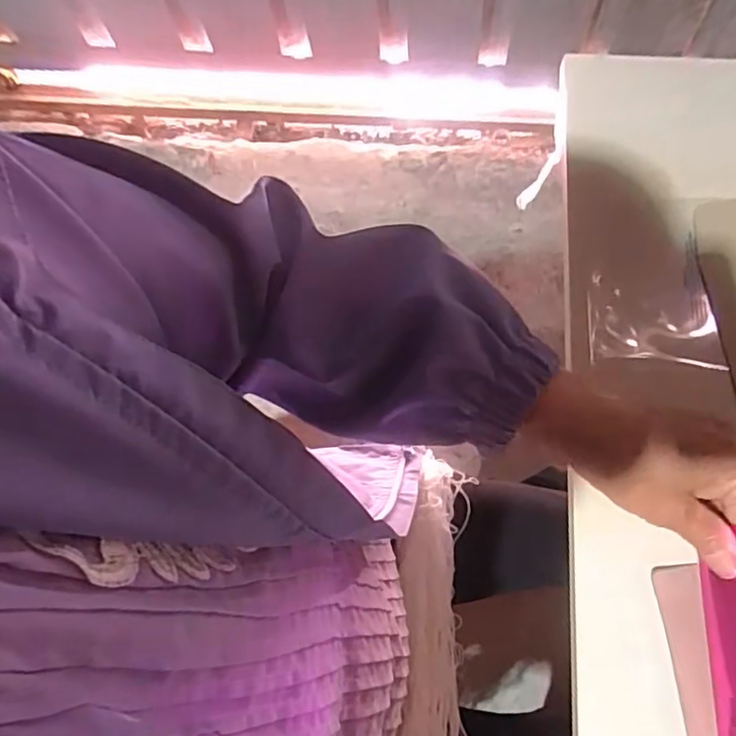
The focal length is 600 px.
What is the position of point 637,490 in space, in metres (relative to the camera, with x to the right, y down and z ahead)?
(0.139, 0.064, 0.292)

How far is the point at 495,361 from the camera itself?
0.308m

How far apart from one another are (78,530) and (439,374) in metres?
0.188

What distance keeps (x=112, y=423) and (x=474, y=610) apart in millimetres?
1000

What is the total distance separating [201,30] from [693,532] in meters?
1.469

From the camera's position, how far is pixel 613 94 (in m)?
0.449

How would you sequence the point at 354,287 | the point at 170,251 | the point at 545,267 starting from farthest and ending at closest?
1. the point at 545,267
2. the point at 354,287
3. the point at 170,251

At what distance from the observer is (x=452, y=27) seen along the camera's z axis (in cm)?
136.1

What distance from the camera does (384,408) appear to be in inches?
13.13

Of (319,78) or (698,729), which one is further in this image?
(319,78)

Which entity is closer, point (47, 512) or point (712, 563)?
point (47, 512)

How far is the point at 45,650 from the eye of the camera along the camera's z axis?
15.7cm

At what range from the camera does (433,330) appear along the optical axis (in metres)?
0.311

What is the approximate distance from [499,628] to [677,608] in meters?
0.800

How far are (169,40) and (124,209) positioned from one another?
1367mm

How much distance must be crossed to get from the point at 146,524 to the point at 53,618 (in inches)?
1.53

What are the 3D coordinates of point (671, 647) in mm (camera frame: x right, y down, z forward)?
(175, 161, 311)

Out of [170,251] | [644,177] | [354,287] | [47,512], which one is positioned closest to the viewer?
[47,512]

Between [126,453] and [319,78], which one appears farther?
[319,78]

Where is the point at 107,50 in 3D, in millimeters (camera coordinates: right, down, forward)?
(-551, -665, 1497)

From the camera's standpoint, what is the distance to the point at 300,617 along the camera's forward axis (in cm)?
27.0

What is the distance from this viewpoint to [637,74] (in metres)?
0.446

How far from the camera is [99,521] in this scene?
0.593 ft
